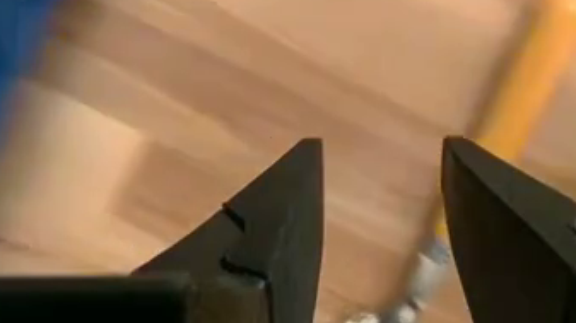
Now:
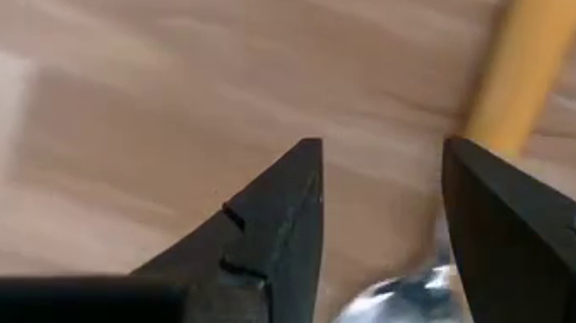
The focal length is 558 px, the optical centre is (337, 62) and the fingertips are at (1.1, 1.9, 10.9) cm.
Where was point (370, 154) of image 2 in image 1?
[363, 221]
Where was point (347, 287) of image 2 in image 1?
[339, 317]
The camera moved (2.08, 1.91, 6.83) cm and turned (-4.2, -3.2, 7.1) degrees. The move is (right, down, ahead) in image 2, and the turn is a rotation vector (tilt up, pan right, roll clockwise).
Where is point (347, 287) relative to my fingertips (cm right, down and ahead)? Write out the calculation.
In image 1: (339, 317)
Lens distortion: small
Corrected for the turn = (339, 317) rotated by (4.2, 3.2, -7.1) degrees = (398, 266)
Shift in x = 398 - 347 = 51 px
Pixels from centre = 398 - 337 = 61 px
Depth = (focal length * move right - pixels from centre * move ahead) / shift = (558 * 2.08 - 61 * 6.83) / 51 = (1160.64 - 416.63) / 51 = 744.01 / 51 = 14.6 cm
Right of the camera = (x - centre x) * depth / focal length = (347 - 337) * 14.6 / 558 = 0.3 cm
Down from the camera = (y - centre y) * depth / focal length = (287 - 62) * 14.6 / 558 = 5.9 cm
From the fingertips = (right, down, depth) - fingertips = (0.3, 5.9, 14.6) - (1.1, 1.9, 10.9) = (-0.8, 4.0, 3.7) cm
Is that point where the fingertips would close? no
